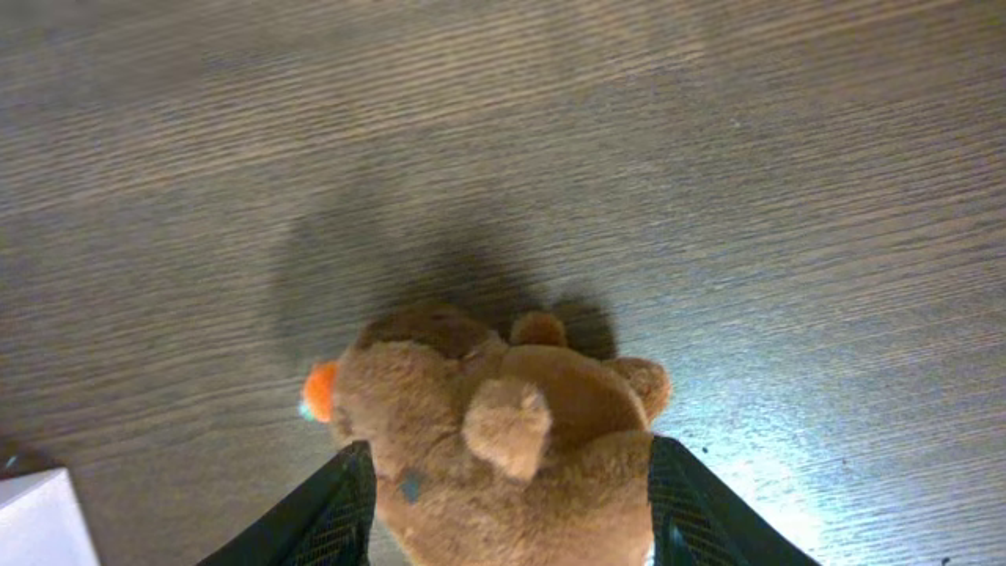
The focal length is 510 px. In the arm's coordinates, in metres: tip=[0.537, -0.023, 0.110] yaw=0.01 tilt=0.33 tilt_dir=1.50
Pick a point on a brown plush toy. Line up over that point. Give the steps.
Brown plush toy: pixel (473, 400)
Going straight down, the gripper lands at: (494, 406)
Error right in the image ≈ -0.005 m
Error up in the image ≈ -0.002 m
Image right, in the arm's axes = (cos(yaw), sin(yaw)) = (cos(0.01), sin(0.01)) = (1.000, 0.010)
Image up, in the arm's axes = (-sin(yaw), cos(yaw)) = (-0.010, 1.000)
Move = error right · image right + error up · image up = -0.005 · (1.000, 0.010) + (-0.002) · (-0.010, 1.000) = (-0.005, -0.002) m
Target = tip + move = (0.537, -0.023) + (-0.005, -0.002) = (0.532, -0.025) m
Distance to move = √((-0.005)² + (-0.002)²) = 0.005 m
Lined up already (within 0.02 m)? 0.005 < 0.02, so yes
